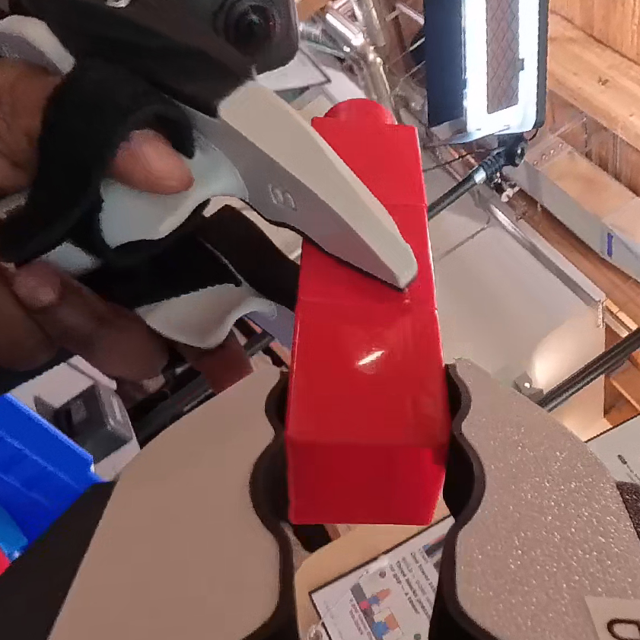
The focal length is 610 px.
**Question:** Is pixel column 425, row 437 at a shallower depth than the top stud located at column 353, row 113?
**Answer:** Yep.

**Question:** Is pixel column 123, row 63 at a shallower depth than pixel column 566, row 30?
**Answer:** Yep.

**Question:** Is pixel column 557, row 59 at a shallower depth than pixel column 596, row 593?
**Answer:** Nope.

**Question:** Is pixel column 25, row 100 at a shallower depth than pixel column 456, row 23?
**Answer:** Yep.

